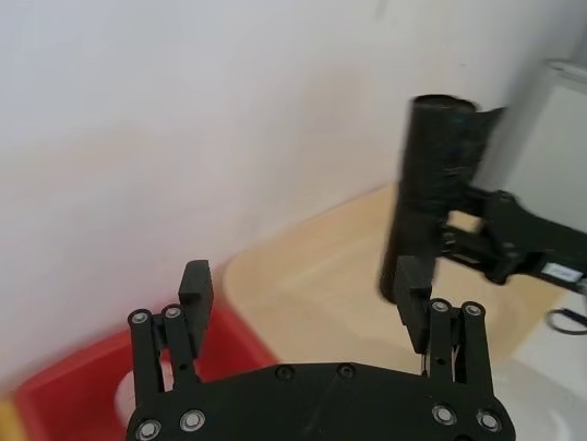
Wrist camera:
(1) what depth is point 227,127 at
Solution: ~14.1 in.
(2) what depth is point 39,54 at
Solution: ~9.1 in.
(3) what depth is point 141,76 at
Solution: ~11.0 in.
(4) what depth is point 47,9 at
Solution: ~8.8 in.
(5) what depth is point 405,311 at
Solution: ~6.4 in.
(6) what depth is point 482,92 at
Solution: ~28.6 in.
